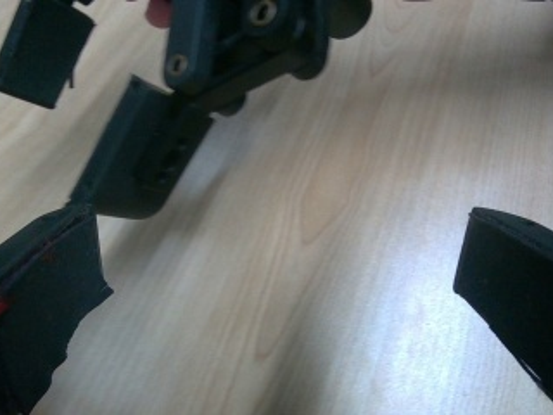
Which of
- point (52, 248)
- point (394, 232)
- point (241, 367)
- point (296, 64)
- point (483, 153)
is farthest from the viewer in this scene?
point (483, 153)

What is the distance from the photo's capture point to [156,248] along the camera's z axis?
0.184 meters

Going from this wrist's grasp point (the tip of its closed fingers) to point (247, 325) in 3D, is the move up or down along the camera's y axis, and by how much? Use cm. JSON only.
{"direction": "down", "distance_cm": 4.6}

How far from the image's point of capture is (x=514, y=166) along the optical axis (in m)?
0.216

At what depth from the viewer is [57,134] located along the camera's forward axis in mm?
218

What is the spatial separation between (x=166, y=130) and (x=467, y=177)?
17.7cm

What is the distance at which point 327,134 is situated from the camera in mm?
223

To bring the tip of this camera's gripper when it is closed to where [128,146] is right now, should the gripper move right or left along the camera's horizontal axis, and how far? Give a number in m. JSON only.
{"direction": "left", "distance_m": 0.035}

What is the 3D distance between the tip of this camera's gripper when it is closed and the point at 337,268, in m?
0.078

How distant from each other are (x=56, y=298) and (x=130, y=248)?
0.123m

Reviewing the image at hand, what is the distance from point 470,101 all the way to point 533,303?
7.72 inches

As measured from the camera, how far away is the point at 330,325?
0.559 ft

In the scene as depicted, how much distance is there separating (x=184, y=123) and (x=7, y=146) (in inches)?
7.29

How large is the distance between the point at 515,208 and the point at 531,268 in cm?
14.8

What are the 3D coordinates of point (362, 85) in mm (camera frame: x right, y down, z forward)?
(54, -77, 243)

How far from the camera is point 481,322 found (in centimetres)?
17.4

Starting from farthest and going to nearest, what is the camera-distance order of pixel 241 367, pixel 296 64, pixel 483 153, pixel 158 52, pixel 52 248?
pixel 158 52 > pixel 483 153 > pixel 241 367 > pixel 296 64 > pixel 52 248

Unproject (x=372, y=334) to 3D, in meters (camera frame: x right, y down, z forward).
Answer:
(0.042, 0.056, 0.169)

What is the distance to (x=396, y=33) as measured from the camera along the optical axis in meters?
0.268

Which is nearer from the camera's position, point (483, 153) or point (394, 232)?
point (394, 232)

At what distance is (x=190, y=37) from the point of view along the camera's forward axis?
8.3 cm

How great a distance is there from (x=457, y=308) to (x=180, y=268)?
129 mm

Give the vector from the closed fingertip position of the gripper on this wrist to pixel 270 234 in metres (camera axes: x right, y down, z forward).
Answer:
(-0.003, 0.006, 0.077)

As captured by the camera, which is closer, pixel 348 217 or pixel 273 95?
pixel 348 217

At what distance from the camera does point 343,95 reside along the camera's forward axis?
0.782 feet

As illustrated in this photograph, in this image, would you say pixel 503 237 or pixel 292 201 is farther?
pixel 292 201

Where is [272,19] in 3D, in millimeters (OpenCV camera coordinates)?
(-1, -38, 77)
